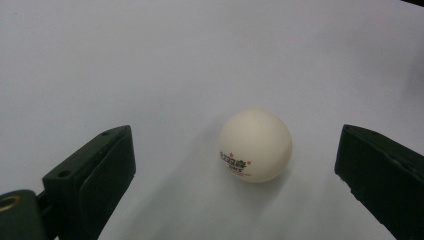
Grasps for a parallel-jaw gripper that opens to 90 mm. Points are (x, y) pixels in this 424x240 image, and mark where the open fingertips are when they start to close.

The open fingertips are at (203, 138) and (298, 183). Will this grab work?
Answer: Yes

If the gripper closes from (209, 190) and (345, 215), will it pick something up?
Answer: No

